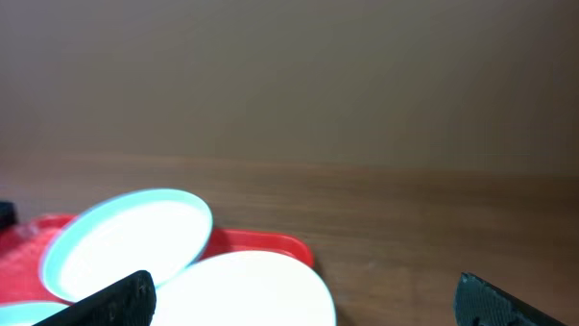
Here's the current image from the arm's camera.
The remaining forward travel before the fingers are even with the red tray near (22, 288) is 18.0 cm.
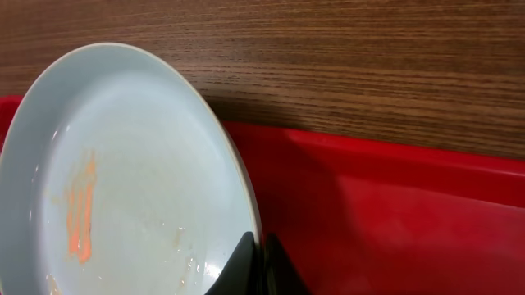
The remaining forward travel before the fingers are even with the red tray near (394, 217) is 1.4 cm.
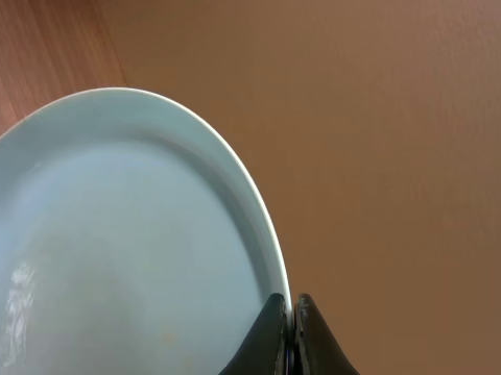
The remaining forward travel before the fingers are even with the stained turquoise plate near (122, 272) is 4.0 cm.
